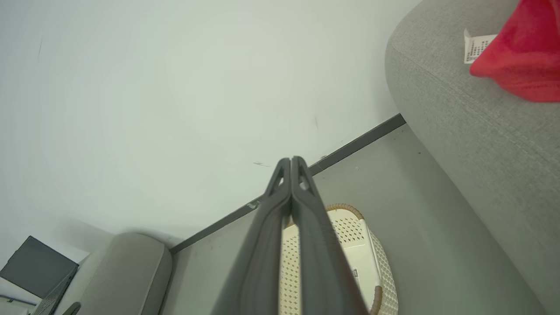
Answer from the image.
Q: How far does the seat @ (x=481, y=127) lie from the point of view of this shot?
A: The seat @ (x=481, y=127) is at a depth of 0.189 m.
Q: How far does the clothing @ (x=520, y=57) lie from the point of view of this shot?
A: The clothing @ (x=520, y=57) is at a depth of 0.141 m.
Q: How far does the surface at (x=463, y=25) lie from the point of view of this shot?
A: The surface at (x=463, y=25) is at a depth of 0.223 m.
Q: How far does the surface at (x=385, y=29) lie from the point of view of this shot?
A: The surface at (x=385, y=29) is at a depth of 0.467 m.
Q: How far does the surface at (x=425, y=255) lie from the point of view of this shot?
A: The surface at (x=425, y=255) is at a depth of 0.429 m.
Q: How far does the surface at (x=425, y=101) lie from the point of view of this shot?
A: The surface at (x=425, y=101) is at a depth of 0.281 m.
